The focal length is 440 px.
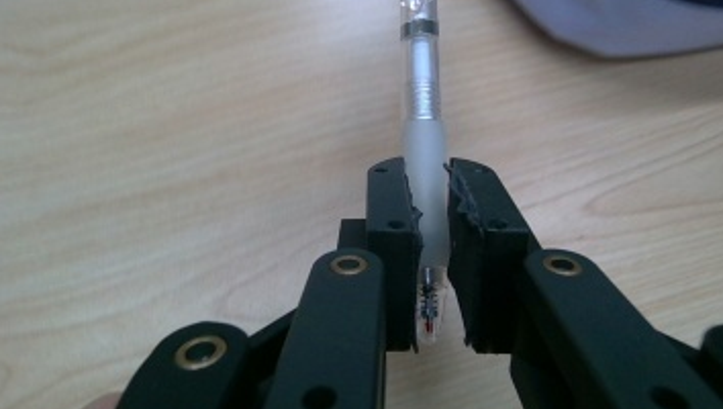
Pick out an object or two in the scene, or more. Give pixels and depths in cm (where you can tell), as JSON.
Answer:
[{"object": "case", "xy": [646, 7], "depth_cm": 13.9}, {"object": "clear plastic pen", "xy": [421, 107]}]

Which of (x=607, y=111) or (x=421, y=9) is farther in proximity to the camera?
(x=607, y=111)

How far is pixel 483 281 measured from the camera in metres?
0.079

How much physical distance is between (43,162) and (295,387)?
144 mm

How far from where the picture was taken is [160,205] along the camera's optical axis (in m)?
0.144

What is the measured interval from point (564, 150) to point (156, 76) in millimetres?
152

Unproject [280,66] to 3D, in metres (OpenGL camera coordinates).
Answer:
(-0.031, 0.053, -0.170)

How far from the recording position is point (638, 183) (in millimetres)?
144

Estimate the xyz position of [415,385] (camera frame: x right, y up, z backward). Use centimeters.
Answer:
(1.4, -4.8, -11.8)

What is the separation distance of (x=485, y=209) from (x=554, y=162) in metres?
0.080

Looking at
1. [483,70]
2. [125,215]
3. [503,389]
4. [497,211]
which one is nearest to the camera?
[497,211]

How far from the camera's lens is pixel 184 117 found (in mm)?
159

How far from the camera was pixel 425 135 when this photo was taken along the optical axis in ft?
0.370

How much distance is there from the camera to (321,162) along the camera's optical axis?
15.0cm

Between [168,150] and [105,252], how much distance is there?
0.038 metres

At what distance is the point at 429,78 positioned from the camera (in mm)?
121

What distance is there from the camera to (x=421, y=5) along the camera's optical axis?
12.9 centimetres

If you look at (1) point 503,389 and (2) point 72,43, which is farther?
(2) point 72,43
